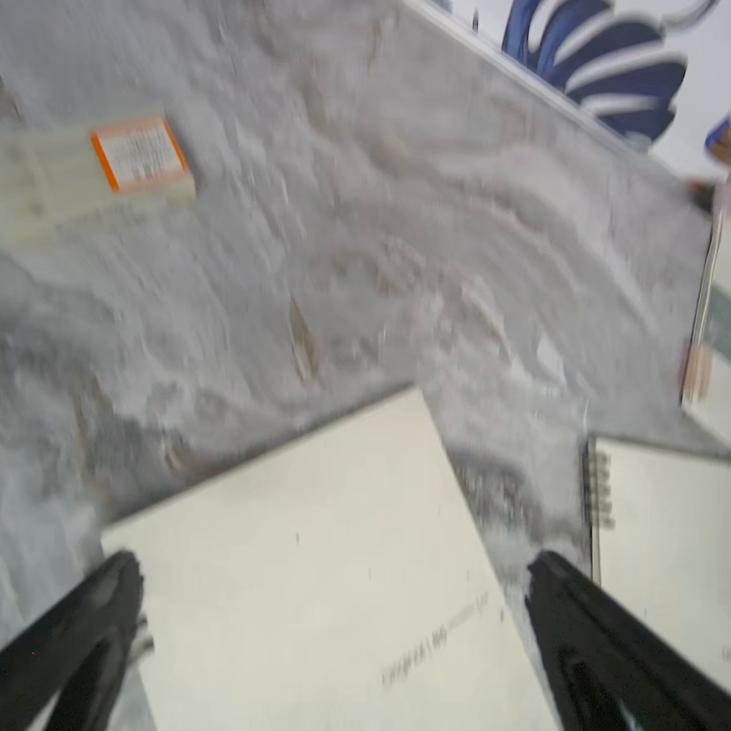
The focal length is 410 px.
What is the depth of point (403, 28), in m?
0.34
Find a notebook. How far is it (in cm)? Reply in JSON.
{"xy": [328, 615], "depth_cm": 21.5}
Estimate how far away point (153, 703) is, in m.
0.18
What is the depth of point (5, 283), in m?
0.20
